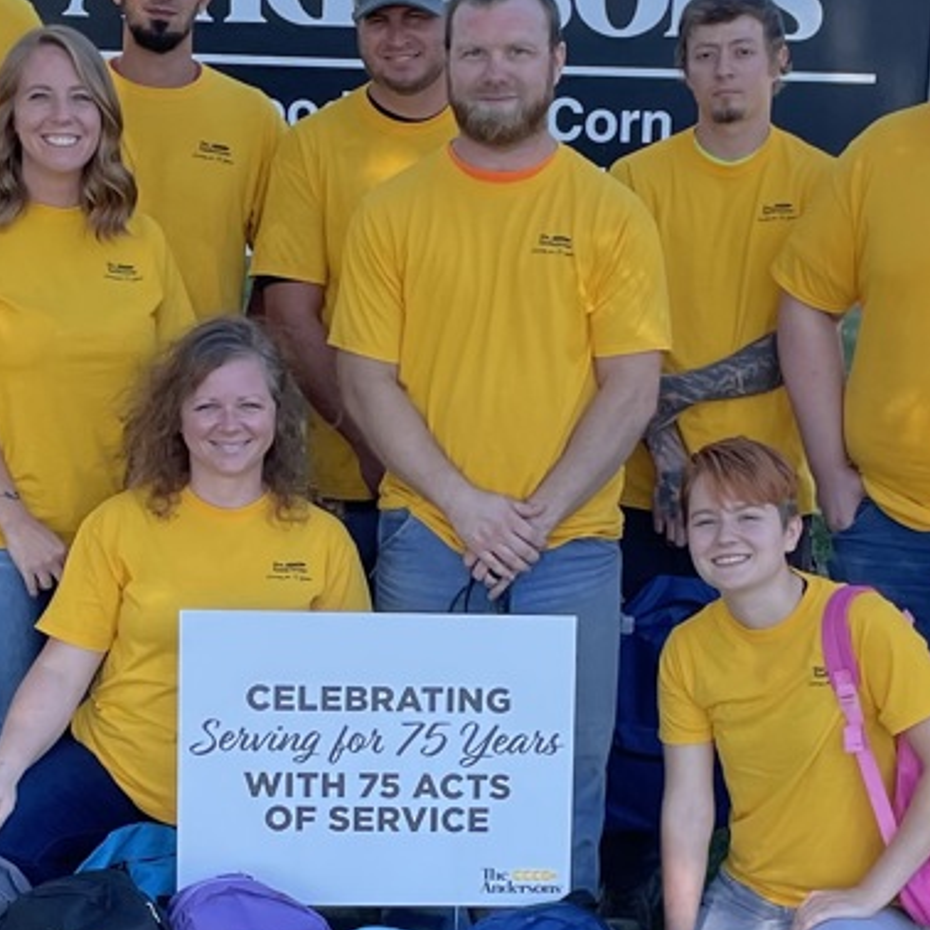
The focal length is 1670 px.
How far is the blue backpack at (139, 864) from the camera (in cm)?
352.0
